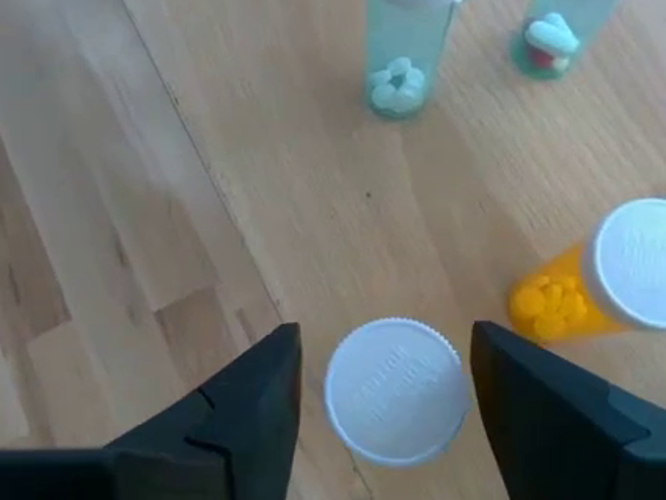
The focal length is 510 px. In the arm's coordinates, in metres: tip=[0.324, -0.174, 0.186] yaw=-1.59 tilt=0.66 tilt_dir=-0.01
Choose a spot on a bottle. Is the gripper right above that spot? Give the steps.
Bottle: at (638, 279)
Where the gripper would land: (396, 341)
Offset right in the image ≈ 0.045 m
Offset up in the image ≈ 0.009 m
Image right, in the arm's axes = (cos(yaw), sin(yaw)) = (cos(-1.59), sin(-1.59)) = (-0.019, -1.000)
Image up, in the arm's axes = (-sin(yaw), cos(yaw)) = (1.000, -0.019)
Move = offset right · image right + offset up · image up = 0.045 · (-0.019, -1.000) + 0.009 · (1.000, -0.019) = (0.008, -0.045) m
New position = tip + move = (0.324, -0.174) + (0.008, -0.045) = (0.332, -0.219) m
Distance to move = √(0.008² + (-0.045)²) = 0.046 m
Lined up (within 0.02 m)? 0.046 ≥ 0.02, so no
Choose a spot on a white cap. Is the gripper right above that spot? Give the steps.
White cap: at (396, 387)
Where the gripper would land: (396, 341)
Offset right in the image ≈ -0.002 m
Offset up in the image ≈ -0.011 m
Image right, in the arm's axes = (cos(yaw), sin(yaw)) = (cos(-1.59), sin(-1.59)) = (-0.019, -1.000)
Image up, in the arm's axes = (-sin(yaw), cos(yaw)) = (1.000, -0.019)
Move = offset right · image right + offset up · image up = -0.002 · (-0.019, -1.000) + (-0.011) · (1.000, -0.019) = (-0.011, 0.002) m
New position = tip + move = (0.324, -0.174) + (-0.011, 0.002) = (0.313, -0.172) m
Distance to move = √((-0.011)² + 0.002²) = 0.011 m
Lined up (within 0.02 m)? 0.011 < 0.02, so yes
